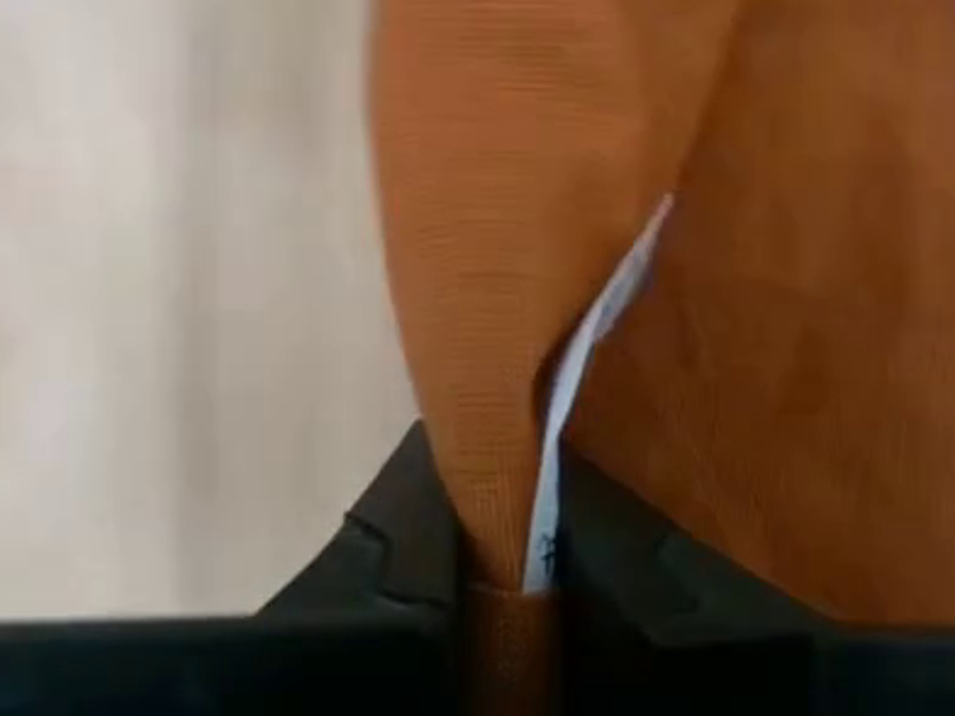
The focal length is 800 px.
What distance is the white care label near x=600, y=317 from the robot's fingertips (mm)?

26

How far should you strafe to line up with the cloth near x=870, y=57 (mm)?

43 to the right

